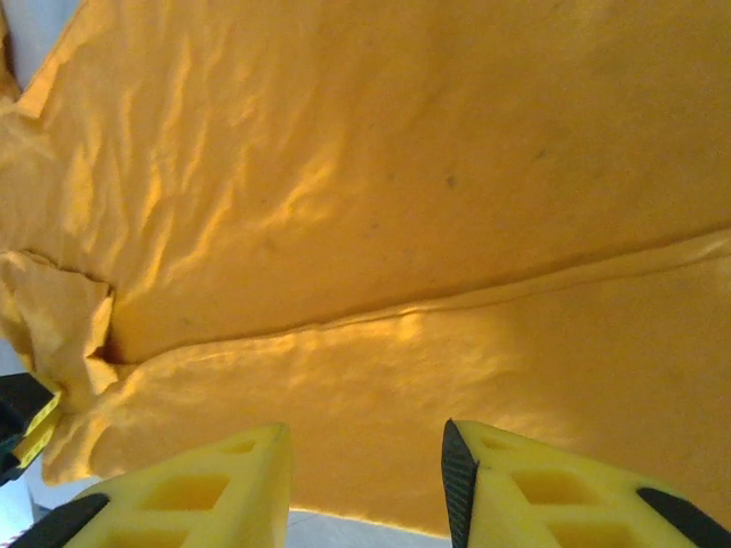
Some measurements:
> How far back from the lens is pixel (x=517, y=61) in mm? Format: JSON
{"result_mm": 144}
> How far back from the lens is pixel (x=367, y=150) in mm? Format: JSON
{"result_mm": 182}
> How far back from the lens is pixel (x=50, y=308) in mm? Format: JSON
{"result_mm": 394}
